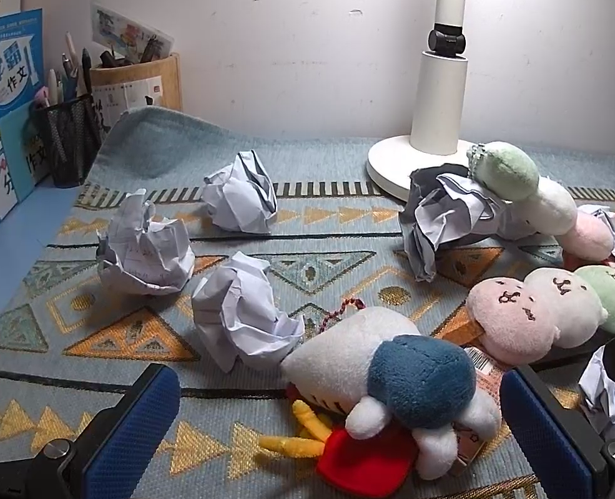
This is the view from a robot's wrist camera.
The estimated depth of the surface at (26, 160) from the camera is 34.4 cm.
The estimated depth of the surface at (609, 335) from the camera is 15.6 cm.
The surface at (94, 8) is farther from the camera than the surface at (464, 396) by 15.6 cm.
